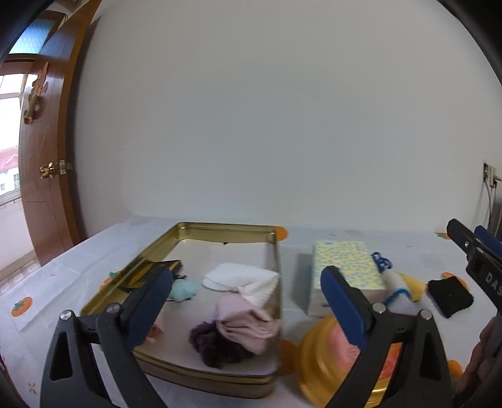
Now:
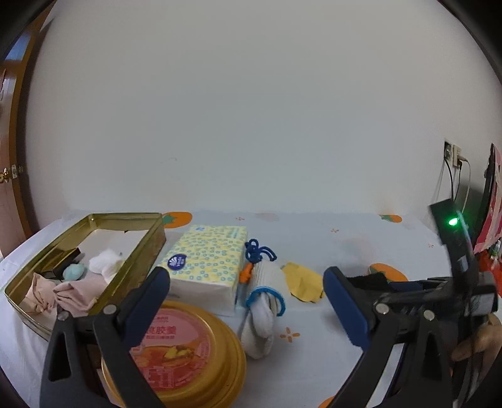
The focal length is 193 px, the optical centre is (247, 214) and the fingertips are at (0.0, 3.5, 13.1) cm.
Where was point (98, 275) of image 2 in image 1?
[229, 293]
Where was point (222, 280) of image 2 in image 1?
[379, 285]
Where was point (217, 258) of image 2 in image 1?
[365, 268]
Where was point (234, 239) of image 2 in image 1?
[364, 252]
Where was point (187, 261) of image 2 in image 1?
[343, 272]
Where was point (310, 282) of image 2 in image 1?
[414, 287]
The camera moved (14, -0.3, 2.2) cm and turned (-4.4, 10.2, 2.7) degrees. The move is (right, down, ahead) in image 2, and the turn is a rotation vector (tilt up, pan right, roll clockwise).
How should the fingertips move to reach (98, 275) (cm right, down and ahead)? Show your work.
Match in image 1: (229, 293)
Lens distortion: too large to triangulate
Depth: about 19.8 cm
Right of the camera: about -20.7 cm
Down from the camera: about 8.6 cm
From the fingertips = (right, down, depth) - fingertips = (-20.7, 8.6, 19.8) - (0.0, 3.5, 13.1) = (-20.7, 5.1, 6.7) cm
Between the fingers? no
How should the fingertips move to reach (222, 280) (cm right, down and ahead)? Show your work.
Match in image 1: (379, 285)
Lens distortion: too large to triangulate
Depth: about 17.0 cm
Right of the camera: about -2.3 cm
Down from the camera: about 6.1 cm
From the fingertips = (right, down, depth) - fingertips = (-2.3, 6.1, 17.0) - (0.0, 3.5, 13.1) = (-2.3, 2.6, 3.9) cm
Between the fingers? no
